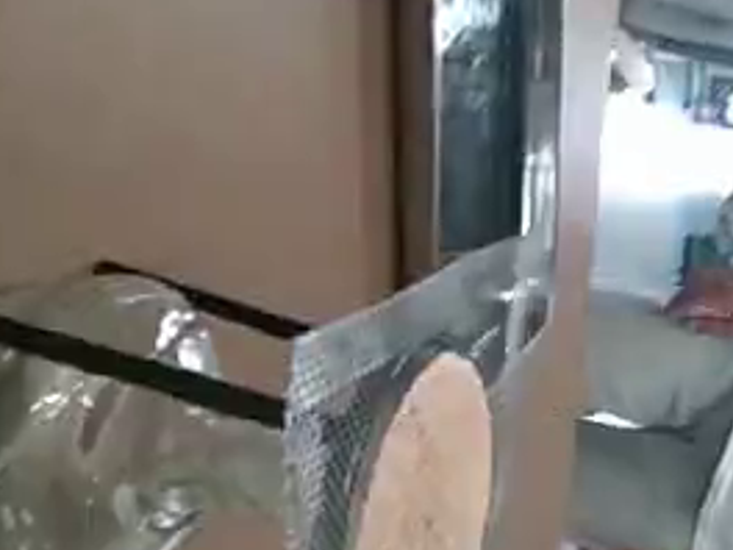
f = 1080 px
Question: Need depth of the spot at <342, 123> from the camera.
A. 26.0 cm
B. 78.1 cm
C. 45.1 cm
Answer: C

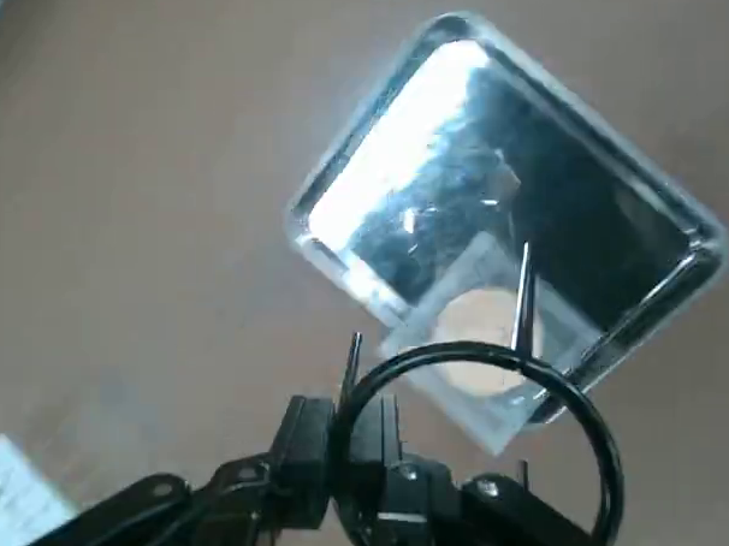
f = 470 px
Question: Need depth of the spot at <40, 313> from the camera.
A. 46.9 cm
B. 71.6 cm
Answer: A

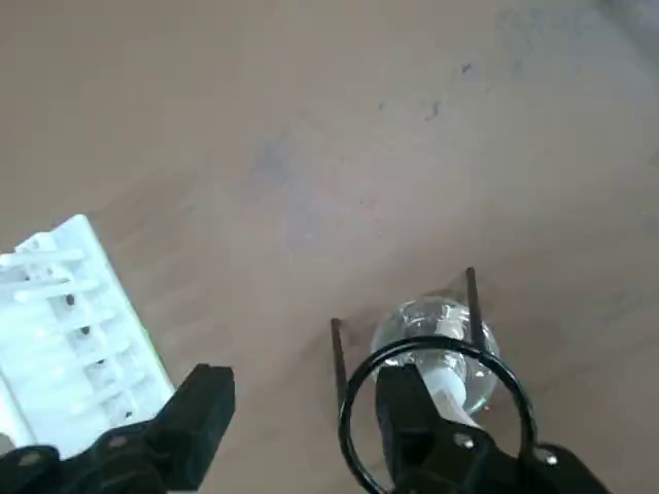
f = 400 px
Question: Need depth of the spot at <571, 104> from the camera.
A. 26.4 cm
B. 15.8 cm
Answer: A

